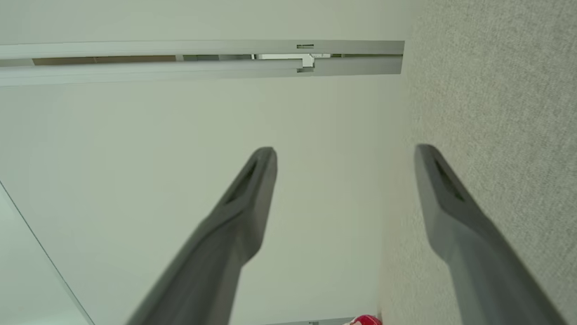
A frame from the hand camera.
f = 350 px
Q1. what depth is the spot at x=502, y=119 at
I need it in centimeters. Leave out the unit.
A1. 19.3

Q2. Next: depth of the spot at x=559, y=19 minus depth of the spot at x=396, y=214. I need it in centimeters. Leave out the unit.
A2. -30.7

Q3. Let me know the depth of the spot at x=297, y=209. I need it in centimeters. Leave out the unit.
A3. 99.0

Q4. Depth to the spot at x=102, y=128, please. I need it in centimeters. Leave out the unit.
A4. 84.4

